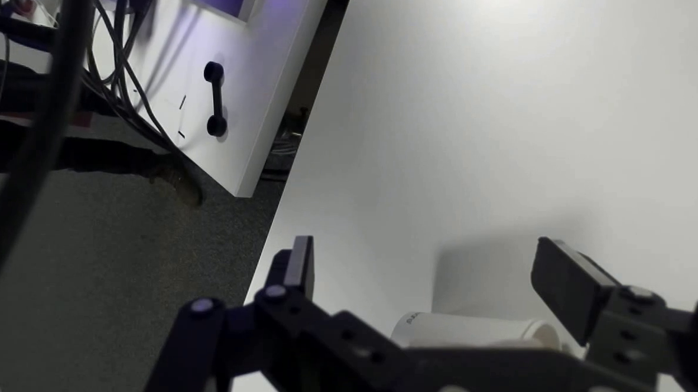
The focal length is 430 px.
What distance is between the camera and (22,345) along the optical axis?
8.258ft

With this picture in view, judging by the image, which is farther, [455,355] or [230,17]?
[230,17]

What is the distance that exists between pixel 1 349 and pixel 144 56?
10.137 ft

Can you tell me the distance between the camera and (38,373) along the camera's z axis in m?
2.354

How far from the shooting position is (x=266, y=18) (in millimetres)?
426

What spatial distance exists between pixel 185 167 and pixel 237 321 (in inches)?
65.23

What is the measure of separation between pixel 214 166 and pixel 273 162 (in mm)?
69

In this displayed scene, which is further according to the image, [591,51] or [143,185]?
[143,185]

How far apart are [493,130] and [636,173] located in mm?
94

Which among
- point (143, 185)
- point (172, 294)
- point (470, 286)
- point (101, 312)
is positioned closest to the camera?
point (470, 286)

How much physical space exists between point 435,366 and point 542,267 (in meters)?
0.097

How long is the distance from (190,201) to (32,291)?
1.579 metres

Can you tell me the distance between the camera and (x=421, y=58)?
35.1 centimetres

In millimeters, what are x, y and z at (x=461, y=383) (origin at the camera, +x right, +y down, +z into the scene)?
(20, 34, 77)

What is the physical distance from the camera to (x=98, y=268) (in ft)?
6.611

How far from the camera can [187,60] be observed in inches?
20.03

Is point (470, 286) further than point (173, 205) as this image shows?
No

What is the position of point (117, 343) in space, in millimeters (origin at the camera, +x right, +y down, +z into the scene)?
(-1018, 652, 1887)

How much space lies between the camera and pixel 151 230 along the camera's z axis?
177.0cm

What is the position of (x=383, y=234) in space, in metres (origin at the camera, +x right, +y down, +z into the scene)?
(0.029, 0.033, 0.369)

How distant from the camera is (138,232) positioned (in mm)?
1826

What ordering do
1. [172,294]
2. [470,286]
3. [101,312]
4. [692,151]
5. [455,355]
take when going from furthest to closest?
[101,312] → [172,294] → [470,286] → [692,151] → [455,355]

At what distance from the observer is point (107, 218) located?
197.2 cm
